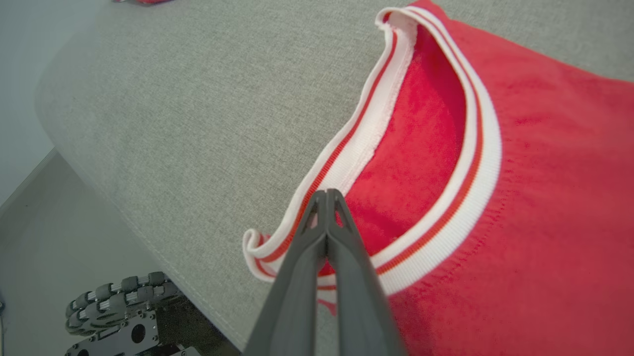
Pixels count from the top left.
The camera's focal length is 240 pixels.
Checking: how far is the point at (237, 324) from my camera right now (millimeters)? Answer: Around 147 mm.
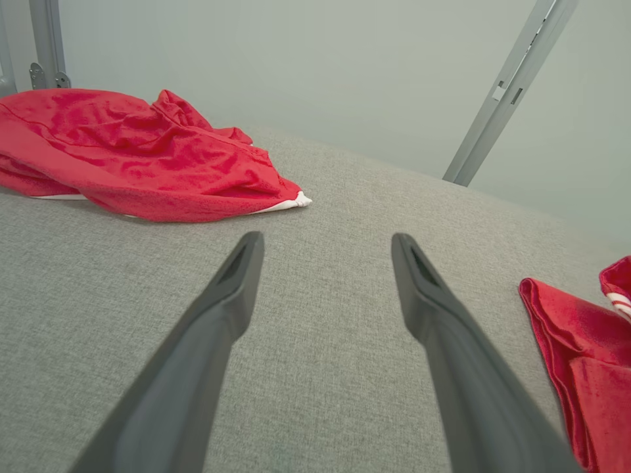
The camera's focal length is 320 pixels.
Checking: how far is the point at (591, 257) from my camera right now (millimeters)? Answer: Around 392 mm.
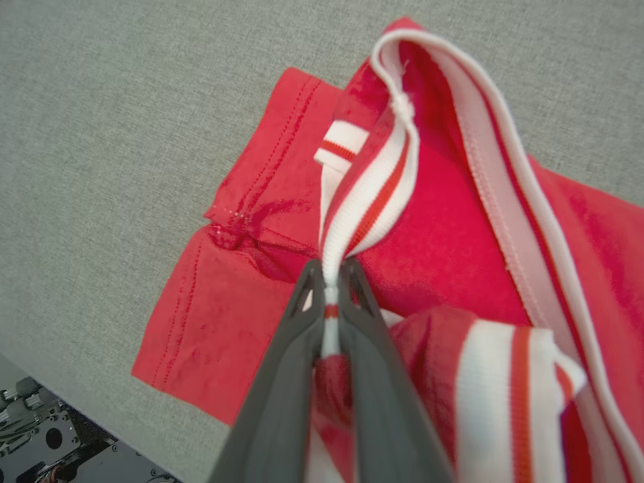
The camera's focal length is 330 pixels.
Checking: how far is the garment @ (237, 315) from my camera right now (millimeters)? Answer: Around 147 mm.
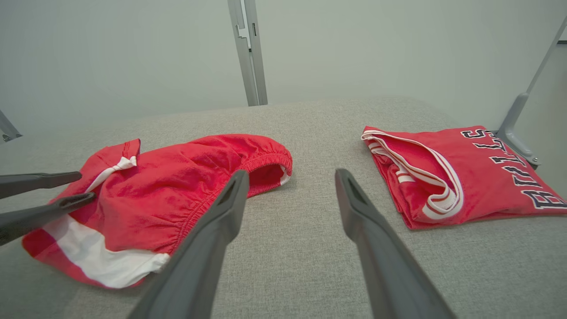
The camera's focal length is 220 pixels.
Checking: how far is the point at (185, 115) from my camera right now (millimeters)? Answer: Around 492 mm.
